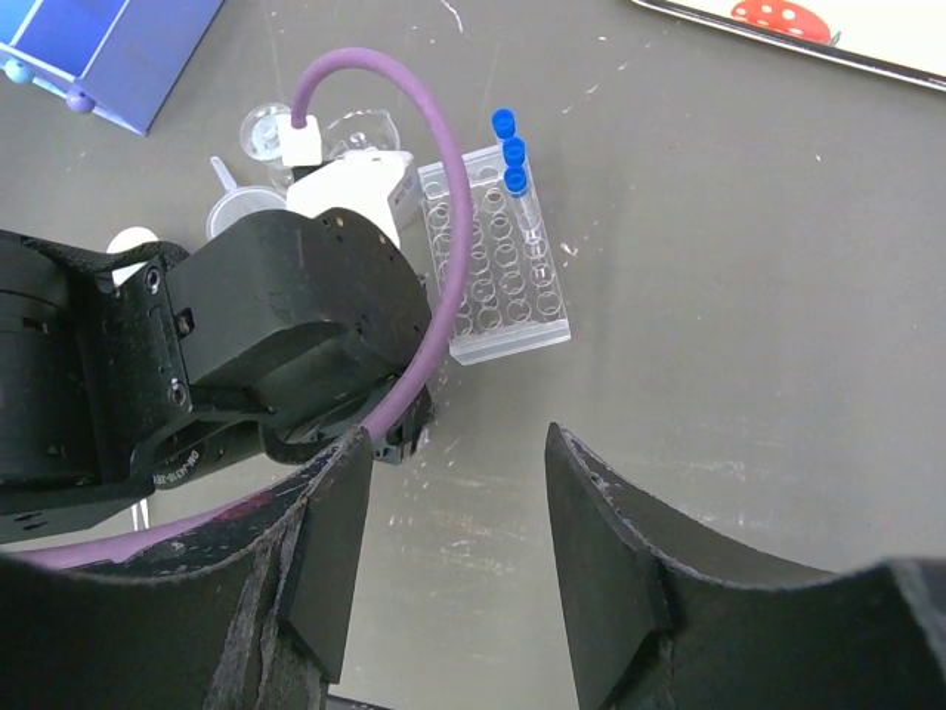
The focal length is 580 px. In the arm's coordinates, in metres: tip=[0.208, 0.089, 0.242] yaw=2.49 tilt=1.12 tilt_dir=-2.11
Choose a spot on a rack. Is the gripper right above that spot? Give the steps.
Rack: at (495, 266)
Spot straight below the gripper: (539, 474)
Gap right in the picture ≈ -0.026 m
Gap up in the picture ≈ 0.140 m
Picture right, in the arm's axes = (cos(yaw), sin(yaw)) = (cos(2.49), sin(2.49)) = (-0.795, 0.606)
Picture up, in the arm's axes = (-sin(yaw), cos(yaw)) = (-0.606, -0.795)
Move = gap right × picture right + gap up × picture up = -0.026 × (-0.795, 0.606) + 0.140 × (-0.606, -0.795) = (-0.064, -0.127) m
Goal = tip + move = (0.208, 0.089) + (-0.064, -0.127) = (0.144, -0.038) m
Distance to move = √((-0.064)² + (-0.127)²) = 0.142 m
Lined up (within 0.02 m)? 0.142 ≥ 0.02, so no
